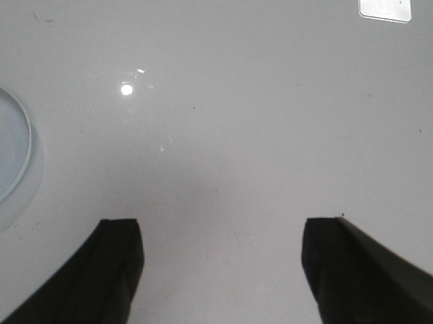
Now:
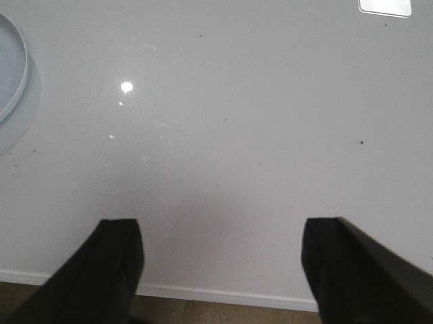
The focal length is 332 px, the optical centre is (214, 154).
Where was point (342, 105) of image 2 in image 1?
[324, 178]
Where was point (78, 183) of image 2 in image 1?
hidden
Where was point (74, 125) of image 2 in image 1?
[73, 199]
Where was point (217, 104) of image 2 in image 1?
[207, 177]
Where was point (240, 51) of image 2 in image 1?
[230, 123]
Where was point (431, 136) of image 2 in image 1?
[406, 209]
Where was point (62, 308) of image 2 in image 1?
on the gripper
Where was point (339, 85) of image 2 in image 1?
[321, 157]
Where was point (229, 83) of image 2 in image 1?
[218, 155]
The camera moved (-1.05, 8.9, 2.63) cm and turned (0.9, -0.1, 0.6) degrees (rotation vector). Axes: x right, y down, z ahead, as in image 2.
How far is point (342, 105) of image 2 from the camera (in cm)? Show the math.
Same point in image 1: (324, 178)
Lens distortion: small
Corrected for the turn = (324, 178) rotated by (-0.9, 0.1, -0.6) degrees = (325, 182)
Disparity in y = 182 - 105 = 77 px
Pixels from centre = 182 - 154 = 28 px
Depth = (focal length * move down - pixels from centre * move ahead) / disparity = (332 * 8.9 - 28 * 2.63) / 77 = (2954.8 - 73.64) / 77 = 2881.16 / 77 = 37.4 cm
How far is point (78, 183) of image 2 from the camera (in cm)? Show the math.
Same point in image 1: hidden, so can't triangulate
Depth by eye ≈ 32.9 cm
